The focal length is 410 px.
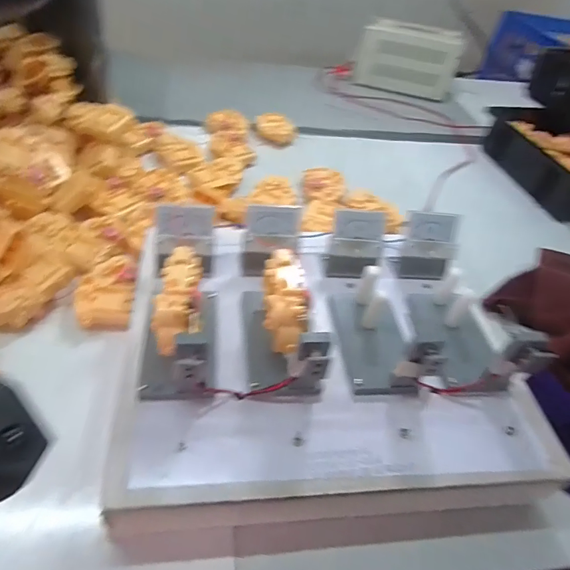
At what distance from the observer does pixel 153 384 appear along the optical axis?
0.36 meters

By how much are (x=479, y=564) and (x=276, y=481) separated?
297 millimetres

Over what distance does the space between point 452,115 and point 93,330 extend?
102.9 centimetres

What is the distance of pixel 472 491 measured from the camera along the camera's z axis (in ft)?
1.27

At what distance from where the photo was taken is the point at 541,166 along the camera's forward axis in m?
0.79

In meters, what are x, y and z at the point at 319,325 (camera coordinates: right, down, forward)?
(0.036, 0.042, 0.441)

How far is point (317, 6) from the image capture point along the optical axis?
1368 millimetres

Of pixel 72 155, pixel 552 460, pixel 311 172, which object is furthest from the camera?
pixel 311 172

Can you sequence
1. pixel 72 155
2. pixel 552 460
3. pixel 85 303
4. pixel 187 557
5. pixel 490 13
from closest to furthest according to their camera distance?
pixel 187 557, pixel 552 460, pixel 85 303, pixel 72 155, pixel 490 13

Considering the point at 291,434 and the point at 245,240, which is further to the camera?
the point at 245,240

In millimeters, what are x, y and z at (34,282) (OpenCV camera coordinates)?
(-285, -4, 455)

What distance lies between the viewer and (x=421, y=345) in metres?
0.36

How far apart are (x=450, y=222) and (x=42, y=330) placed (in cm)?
48.7

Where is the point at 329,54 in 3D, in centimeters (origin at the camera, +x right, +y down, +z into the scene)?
(16.0, -83.1, 144.9)

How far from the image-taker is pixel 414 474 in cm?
35.7

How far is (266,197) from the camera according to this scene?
656 millimetres

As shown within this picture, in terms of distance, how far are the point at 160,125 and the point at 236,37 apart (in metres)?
0.74

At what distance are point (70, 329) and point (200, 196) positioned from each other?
0.834 feet

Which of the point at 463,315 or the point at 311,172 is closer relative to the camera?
the point at 463,315

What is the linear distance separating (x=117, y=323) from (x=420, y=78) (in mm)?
1000

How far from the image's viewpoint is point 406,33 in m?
1.01

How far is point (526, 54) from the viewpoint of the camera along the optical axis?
4.711 feet

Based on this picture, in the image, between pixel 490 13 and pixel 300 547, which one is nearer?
pixel 300 547
